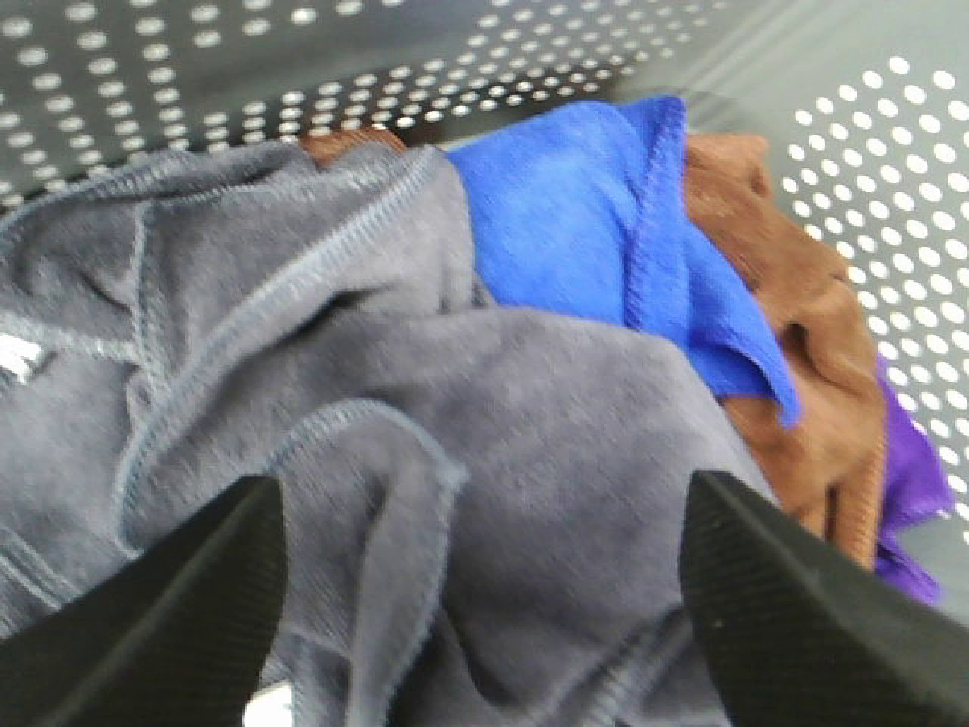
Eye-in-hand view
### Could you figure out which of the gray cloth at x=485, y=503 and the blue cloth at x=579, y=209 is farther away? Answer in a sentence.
Between the gray cloth at x=485, y=503 and the blue cloth at x=579, y=209, the greater distance from the camera belongs to the blue cloth.

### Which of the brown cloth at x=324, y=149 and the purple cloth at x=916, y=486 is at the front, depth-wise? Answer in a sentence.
Of the brown cloth at x=324, y=149 and the purple cloth at x=916, y=486, the shallower in depth is the brown cloth.

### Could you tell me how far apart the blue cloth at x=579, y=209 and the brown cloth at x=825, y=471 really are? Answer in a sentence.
The distance from the blue cloth at x=579, y=209 to the brown cloth at x=825, y=471 is 11.1 cm.

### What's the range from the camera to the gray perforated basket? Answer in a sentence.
The photo places the gray perforated basket at a depth of 25.3 cm.

